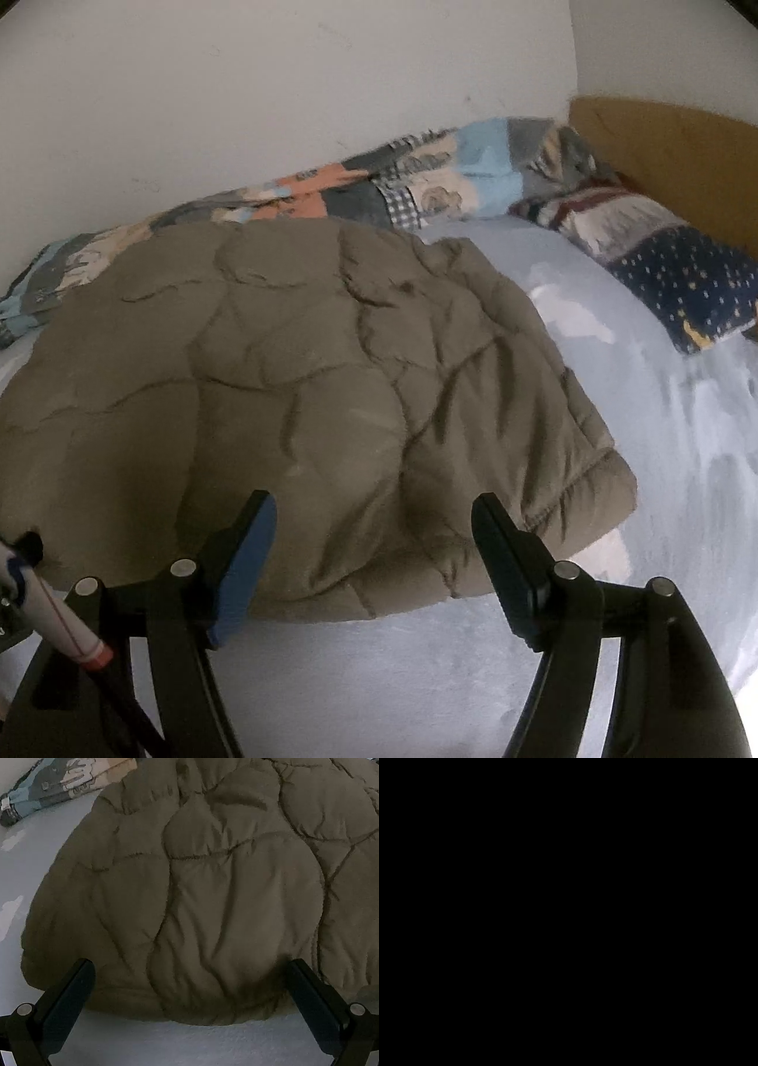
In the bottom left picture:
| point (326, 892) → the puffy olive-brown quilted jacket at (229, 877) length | 59 mm. |
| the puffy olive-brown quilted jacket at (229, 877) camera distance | 134 mm. |
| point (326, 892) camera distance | 114 mm. |
